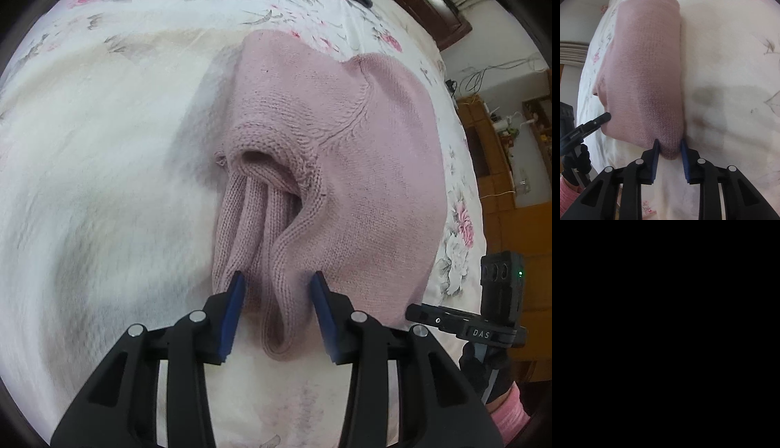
What's the camera depth reading for the pink knitted sweater @ (345, 172)?
A. 12.2 cm
B. 5.5 cm
C. 8.2 cm
A.
From the camera, how far is the point at (277, 284)?
A. 21.7 cm
B. 10.4 cm
B.
distance from camera to the point at (363, 375)?
A. 17.2 cm
B. 11.1 cm
C. 4.7 cm
D. 7.2 cm
C.
How much is the distance from the white floral bedsheet @ (104, 179) to the pink knitted sweater @ (345, 172)?
A. 28.5 cm
B. 14.3 cm
C. 7.2 cm
D. 56.8 cm
B.
Give the depth of the point at (266, 375) relative to the camera.
A. 5.3 cm
B. 2.4 cm
C. 1.1 cm
D. 11.4 cm
D.
Report the depth value at the point at (281, 314).
A. 5.4 cm
B. 11.1 cm
B.
is the white floral bedsheet @ (104, 179) further away than 16 cm from cam
A. Yes
B. No
B.
how far the point at (273, 220) from the point at (277, 284)
A. 2.0 cm
B. 1.2 cm
C. 3.4 cm
D. 0.7 cm
C.
